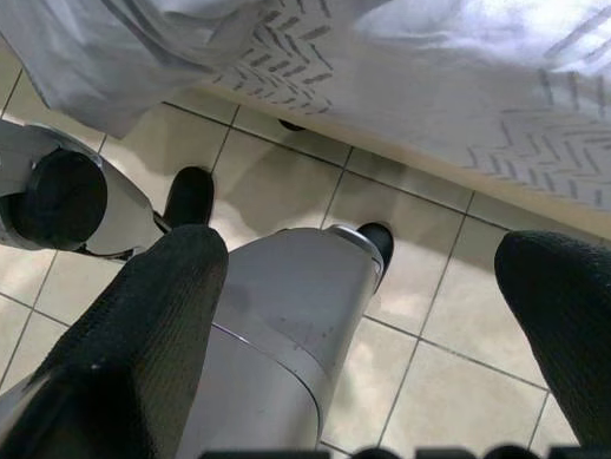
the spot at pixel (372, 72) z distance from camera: 12.9 in
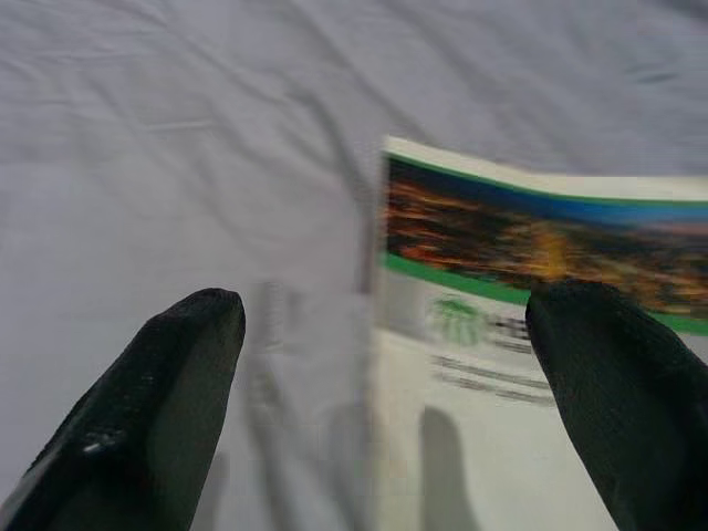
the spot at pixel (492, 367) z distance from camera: 7.4 in
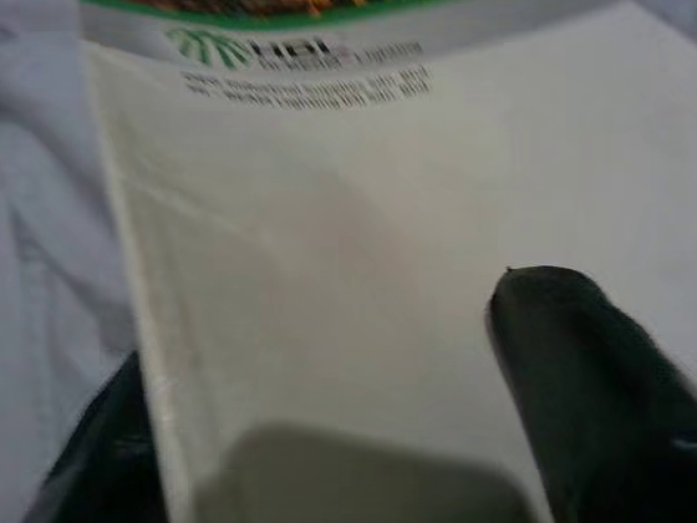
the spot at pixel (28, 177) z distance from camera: 8.1 in
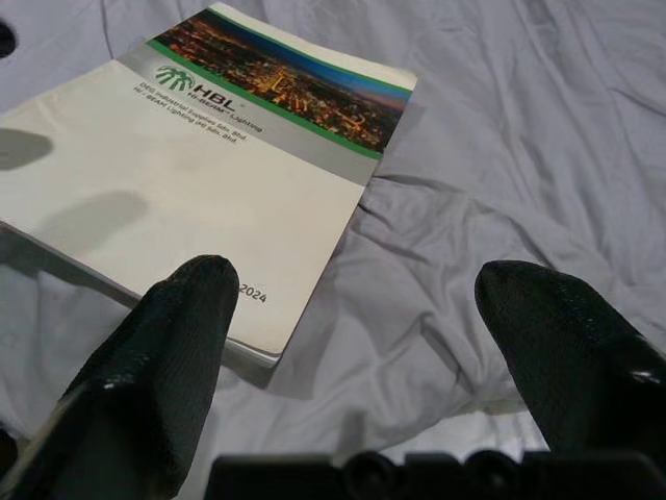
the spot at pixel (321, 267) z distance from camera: 9.9 in
